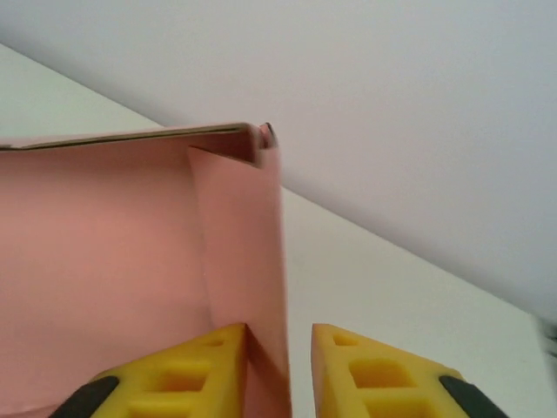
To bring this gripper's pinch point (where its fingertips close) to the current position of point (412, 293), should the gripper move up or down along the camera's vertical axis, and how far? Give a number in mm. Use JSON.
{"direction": "down", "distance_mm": 75}

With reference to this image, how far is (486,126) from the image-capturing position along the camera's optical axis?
1.219 feet

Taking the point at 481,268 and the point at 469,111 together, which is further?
the point at 481,268

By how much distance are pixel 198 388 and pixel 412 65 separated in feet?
1.240

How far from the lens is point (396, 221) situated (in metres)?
0.497

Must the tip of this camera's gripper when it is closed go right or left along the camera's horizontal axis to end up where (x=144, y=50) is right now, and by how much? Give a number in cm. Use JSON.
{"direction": "left", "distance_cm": 18.2}

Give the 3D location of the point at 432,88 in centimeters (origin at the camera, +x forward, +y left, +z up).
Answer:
(36.4, -16.5, 13.0)

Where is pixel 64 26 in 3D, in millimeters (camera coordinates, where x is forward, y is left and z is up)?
(467, 299, 252)

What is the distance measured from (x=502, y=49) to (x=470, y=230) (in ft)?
0.779

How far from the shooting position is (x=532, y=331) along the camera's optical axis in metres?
0.470

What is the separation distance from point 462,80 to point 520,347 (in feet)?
1.154

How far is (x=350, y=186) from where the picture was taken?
0.484 metres

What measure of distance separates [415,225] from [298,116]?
229 millimetres

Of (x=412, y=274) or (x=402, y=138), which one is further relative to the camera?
(x=412, y=274)

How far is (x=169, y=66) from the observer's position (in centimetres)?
45.3

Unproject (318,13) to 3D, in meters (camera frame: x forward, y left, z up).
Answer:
(0.354, -0.040, 0.204)

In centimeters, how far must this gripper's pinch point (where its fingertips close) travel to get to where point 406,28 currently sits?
34.8

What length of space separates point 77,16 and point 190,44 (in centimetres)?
16.7

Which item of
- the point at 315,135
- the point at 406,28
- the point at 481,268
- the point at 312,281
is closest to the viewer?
the point at 406,28

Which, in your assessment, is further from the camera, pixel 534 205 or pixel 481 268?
pixel 481 268

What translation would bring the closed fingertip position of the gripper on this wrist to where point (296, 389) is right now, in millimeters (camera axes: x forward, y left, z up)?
(220, -14, -132)

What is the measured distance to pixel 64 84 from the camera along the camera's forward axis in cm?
48.1

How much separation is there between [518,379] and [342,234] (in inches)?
10.68

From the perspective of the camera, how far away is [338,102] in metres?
0.409

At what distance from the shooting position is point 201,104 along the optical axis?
18.71 inches

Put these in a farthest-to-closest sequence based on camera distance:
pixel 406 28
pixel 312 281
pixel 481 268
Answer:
1. pixel 481 268
2. pixel 312 281
3. pixel 406 28

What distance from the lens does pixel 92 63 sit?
491 mm
